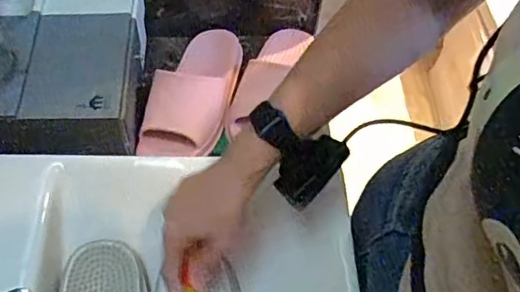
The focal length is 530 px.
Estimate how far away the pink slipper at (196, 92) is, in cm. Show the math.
Opposite edges: (208, 30), (176, 156)
Physical size across the line of sight ≈ 18.3 cm
Size in pixels = √((208 - 176)² + (156 - 30)²) = 130 px
Distance = focal length · physical size / size in pixels = 530 · 18.3 / 130 = 74.6 cm
